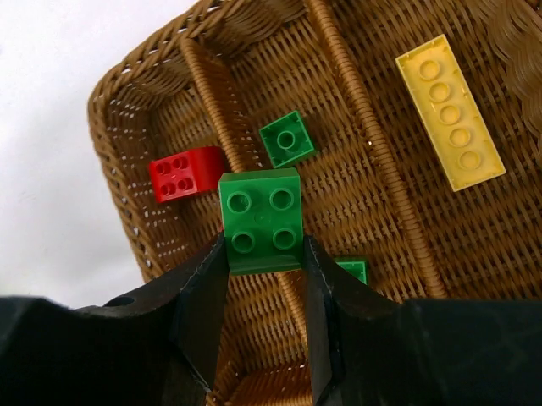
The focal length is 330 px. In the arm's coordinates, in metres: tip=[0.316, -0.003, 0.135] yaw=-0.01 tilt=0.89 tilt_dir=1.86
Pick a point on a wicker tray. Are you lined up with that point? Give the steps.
Wicker tray: pixel (232, 65)
Spot straight below the gripper: (265, 242)
Error right in the image ≈ -0.072 m
Error up in the image ≈ 0.123 m
Image right, in the arm's axes = (cos(yaw), sin(yaw)) = (cos(-0.01), sin(-0.01)) = (1.000, -0.010)
Image up, in the arm's axes = (-sin(yaw), cos(yaw)) = (0.010, 1.000)
Move = error right × image right + error up × image up = -0.072 × (1.000, -0.010) + 0.123 × (0.010, 1.000) = (-0.071, 0.124) m
Goal = tip + move = (0.316, -0.003) + (-0.071, 0.124) = (0.245, 0.121) m
Distance to move = √((-0.071)² + 0.124²) = 0.143 m
Lined up (within 0.02 m)? 0.143 ≥ 0.02, so no
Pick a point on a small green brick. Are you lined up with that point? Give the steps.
Small green brick: pixel (356, 266)
Spot straight below the gripper: (265, 242)
Error right in the image ≈ 0.027 m
Error up in the image ≈ -0.030 m
Image right, in the arm's axes = (cos(yaw), sin(yaw)) = (cos(-0.01), sin(-0.01)) = (1.000, -0.010)
Image up, in the arm's axes = (-sin(yaw), cos(yaw)) = (0.010, 1.000)
Move = error right × image right + error up × image up = 0.027 × (1.000, -0.010) + (-0.030) × (0.010, 1.000) = (0.027, -0.030) m
Goal = tip + move = (0.316, -0.003) + (0.027, -0.030) = (0.343, -0.033) m
Distance to move = √(0.027² + (-0.030)²) = 0.040 m
Lined up (within 0.02 m)? 0.040 ≥ 0.02, so no
